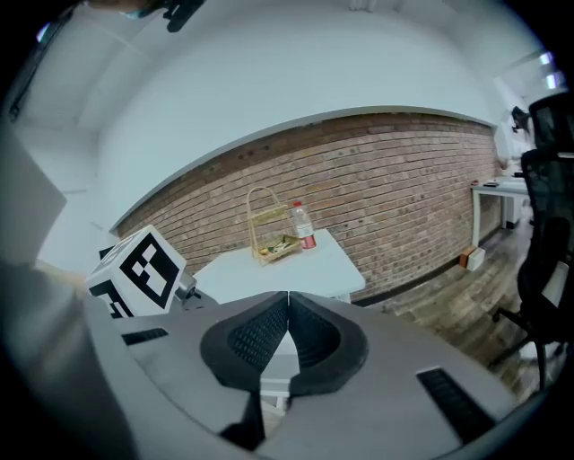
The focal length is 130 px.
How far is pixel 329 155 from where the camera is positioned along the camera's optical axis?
79.4 cm

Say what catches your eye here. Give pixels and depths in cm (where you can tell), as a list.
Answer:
- bottle [303,225]: 52.6 cm
- wire basket [268,228]
- brick wall [404,179]: 76.1 cm

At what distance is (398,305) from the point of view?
812mm

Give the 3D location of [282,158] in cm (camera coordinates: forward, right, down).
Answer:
(82.7, -4.1, -43.6)

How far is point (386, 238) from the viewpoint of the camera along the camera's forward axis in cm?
85.6

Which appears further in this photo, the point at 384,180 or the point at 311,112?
the point at 384,180

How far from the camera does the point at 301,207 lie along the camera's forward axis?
1.733ft

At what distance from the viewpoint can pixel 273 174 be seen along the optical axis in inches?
33.56

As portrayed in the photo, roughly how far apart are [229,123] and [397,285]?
5.704 ft

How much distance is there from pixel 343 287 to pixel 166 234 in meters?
1.50

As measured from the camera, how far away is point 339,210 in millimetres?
855

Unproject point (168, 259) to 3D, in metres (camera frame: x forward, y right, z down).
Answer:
(0.107, -0.119, 0.033)

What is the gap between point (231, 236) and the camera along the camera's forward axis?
3.175ft

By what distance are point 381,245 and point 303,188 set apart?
69.6cm

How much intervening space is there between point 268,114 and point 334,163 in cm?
49.8

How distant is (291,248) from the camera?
0.58 meters

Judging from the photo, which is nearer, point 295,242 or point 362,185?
point 295,242

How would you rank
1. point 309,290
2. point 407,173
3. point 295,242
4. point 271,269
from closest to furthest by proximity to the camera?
1. point 309,290
2. point 271,269
3. point 295,242
4. point 407,173
